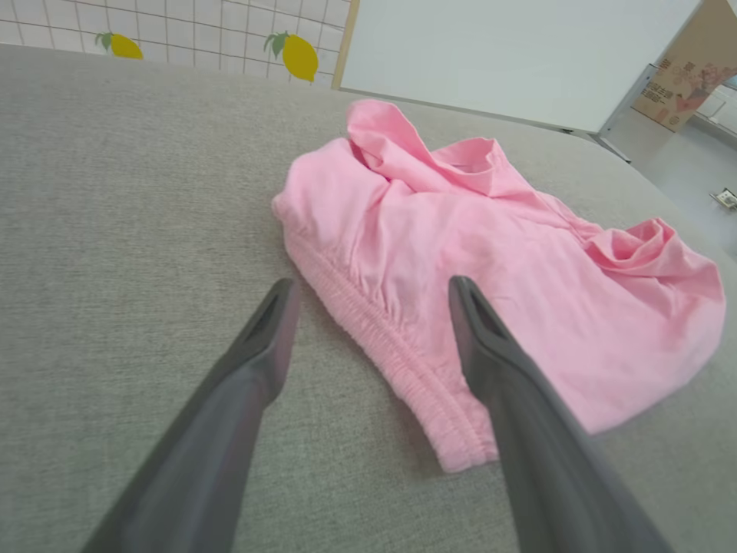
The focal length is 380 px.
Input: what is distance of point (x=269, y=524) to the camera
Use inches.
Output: 5.2
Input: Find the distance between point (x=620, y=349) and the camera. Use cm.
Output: 21.2
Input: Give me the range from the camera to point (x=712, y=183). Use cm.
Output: 196.2
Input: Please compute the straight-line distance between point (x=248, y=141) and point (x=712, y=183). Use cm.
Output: 261.1
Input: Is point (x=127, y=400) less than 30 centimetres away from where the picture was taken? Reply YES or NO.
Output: YES
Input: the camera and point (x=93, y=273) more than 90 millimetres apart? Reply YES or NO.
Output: YES
